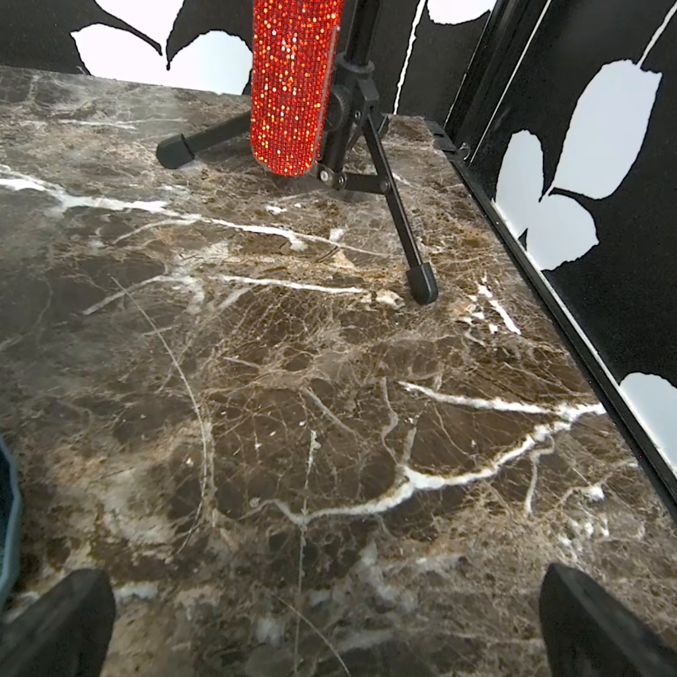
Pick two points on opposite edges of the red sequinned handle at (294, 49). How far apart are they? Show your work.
Actual size ≈ 3.6 cm
Edges: (253, 48), (334, 50)
Apparent size = √((334 - 253)² + (50 - 48)²) = 81 px
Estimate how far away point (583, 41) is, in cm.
34.7
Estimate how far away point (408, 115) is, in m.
0.454
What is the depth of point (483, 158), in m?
0.465
